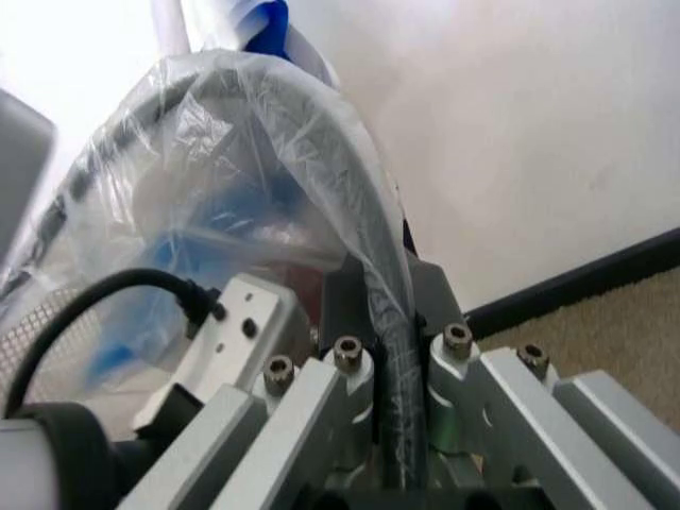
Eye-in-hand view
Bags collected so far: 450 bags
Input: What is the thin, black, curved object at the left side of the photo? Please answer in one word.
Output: Cable
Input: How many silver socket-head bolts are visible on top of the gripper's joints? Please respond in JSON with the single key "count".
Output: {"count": 4}
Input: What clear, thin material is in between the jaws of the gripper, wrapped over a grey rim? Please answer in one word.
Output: Plastic
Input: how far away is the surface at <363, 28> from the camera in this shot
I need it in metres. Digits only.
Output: 0.334
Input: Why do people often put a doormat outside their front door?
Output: A doormat allows people to wipe dirt and moisture from their shoes before entering the home.
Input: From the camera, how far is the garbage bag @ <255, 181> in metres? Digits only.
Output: 0.147
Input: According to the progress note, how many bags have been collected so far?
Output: 450 bags so far
